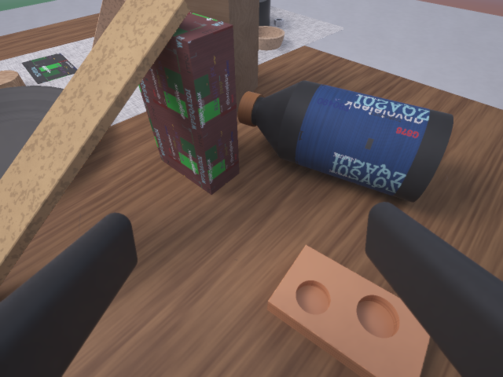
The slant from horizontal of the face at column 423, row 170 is 68 deg.
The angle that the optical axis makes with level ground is 47 deg.
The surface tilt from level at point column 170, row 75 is 90 deg.
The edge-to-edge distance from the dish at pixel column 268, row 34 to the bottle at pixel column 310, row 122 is 0.21 m.
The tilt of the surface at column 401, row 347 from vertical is 90 deg.
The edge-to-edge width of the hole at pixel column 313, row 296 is 0.02 m.
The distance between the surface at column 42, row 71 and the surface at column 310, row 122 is 0.40 m.
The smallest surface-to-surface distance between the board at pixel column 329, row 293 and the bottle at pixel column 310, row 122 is 0.07 m.
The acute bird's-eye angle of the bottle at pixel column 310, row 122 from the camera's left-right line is 28 deg.
